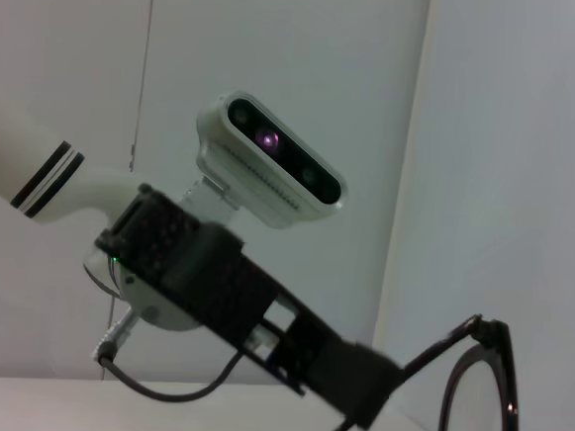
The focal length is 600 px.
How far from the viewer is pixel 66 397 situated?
0.717m

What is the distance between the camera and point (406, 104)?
858mm

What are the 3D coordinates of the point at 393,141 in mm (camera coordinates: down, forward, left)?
(-106, 861, -152)

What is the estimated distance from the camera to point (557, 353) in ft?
1.934

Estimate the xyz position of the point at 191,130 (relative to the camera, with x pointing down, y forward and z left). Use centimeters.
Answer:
(-11.0, 77.8, 12.5)

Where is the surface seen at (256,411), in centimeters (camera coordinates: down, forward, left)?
(24.4, 74.9, 3.8)

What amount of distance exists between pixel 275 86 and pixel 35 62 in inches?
11.64

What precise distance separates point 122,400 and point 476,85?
579mm

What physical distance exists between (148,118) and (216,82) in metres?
0.098

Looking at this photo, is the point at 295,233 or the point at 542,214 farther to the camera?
the point at 295,233

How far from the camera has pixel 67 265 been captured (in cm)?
76.3

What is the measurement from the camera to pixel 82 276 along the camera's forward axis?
77.0cm

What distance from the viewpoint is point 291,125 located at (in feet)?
2.672

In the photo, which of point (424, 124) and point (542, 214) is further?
point (424, 124)

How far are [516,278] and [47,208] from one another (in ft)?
1.564

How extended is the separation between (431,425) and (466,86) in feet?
1.400

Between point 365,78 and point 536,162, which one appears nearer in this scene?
point 536,162

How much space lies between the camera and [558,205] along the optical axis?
606 mm

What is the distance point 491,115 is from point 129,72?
44.2 cm

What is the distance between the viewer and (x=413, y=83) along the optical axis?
33.72 inches

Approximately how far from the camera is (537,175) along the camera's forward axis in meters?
0.635
